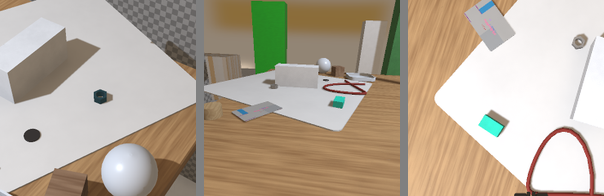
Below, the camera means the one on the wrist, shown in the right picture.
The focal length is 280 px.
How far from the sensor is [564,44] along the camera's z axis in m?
0.478

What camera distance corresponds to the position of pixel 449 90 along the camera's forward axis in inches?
19.87

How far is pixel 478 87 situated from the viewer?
497 mm

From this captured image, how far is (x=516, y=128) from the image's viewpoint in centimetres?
48.3

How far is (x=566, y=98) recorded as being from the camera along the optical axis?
47.3cm

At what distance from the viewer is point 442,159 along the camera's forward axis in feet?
1.648
